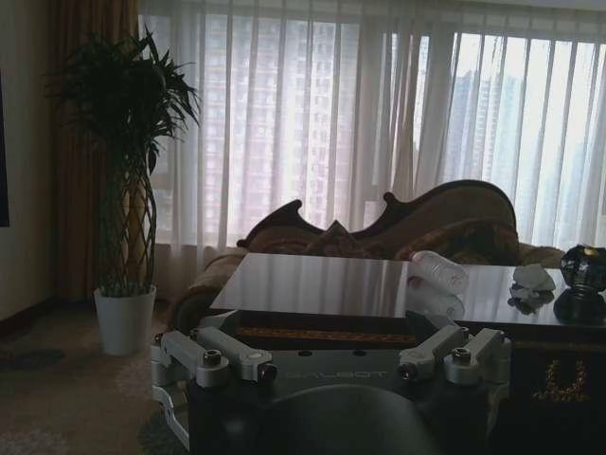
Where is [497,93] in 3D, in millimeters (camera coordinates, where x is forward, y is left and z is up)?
(2759, -1444, 1012)

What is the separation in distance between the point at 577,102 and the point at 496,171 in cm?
78.0

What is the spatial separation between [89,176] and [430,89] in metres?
2.500

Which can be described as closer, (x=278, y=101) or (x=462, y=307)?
(x=462, y=307)

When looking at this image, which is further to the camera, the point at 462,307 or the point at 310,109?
the point at 310,109

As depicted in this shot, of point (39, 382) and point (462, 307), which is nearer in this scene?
point (462, 307)

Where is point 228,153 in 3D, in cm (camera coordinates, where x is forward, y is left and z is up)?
(270.6, 54.9, 55.3)

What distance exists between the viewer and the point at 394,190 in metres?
2.788

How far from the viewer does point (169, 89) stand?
2.076 metres

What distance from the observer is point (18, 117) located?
2.233m

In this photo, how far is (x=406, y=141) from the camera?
2747 mm

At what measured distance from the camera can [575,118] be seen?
9.177 ft

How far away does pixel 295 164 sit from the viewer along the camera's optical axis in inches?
108.12

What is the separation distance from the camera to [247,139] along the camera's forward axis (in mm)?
2708

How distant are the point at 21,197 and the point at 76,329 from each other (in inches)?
34.90

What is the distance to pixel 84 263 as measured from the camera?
2.590m

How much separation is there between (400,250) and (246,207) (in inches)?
48.28

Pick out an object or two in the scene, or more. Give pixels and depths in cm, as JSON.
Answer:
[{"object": "bottle", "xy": [438, 271], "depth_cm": 72.9}, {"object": "wad", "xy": [532, 277], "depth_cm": 80.5}]
